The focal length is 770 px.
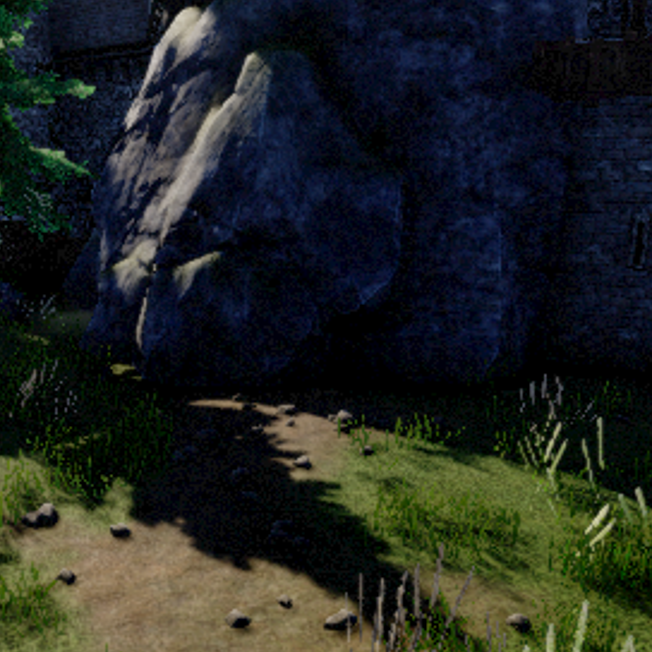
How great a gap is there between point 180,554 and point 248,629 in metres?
1.37

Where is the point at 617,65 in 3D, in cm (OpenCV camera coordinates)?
(489, -452, 1438)

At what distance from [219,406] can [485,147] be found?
6.73m

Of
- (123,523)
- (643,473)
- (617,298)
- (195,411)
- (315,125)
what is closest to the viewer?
(123,523)

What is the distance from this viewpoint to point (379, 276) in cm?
1335

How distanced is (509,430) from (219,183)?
21.1 ft

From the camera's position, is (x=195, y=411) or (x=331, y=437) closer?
(x=331, y=437)

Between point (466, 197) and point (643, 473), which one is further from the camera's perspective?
point (466, 197)

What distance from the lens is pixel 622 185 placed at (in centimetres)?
1474

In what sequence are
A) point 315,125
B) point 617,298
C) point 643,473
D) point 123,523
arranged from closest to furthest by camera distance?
point 123,523, point 643,473, point 315,125, point 617,298

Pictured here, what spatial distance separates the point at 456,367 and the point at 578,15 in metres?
7.22

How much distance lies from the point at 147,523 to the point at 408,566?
2765 mm

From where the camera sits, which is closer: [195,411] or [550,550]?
[550,550]

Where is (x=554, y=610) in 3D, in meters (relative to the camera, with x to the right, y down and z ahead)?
(1.76, 2.27, 6.57)

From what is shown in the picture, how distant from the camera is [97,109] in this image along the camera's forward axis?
103 ft

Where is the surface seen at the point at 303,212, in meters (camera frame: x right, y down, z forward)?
(-0.47, -1.97, 13.35)

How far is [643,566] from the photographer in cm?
721

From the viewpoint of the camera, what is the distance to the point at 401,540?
7839 mm

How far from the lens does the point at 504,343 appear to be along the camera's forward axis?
553 inches

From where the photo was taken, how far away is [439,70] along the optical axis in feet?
47.8

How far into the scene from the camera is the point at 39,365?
13.0 meters

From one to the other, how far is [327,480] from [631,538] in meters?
3.12

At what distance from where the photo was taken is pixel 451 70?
14547mm
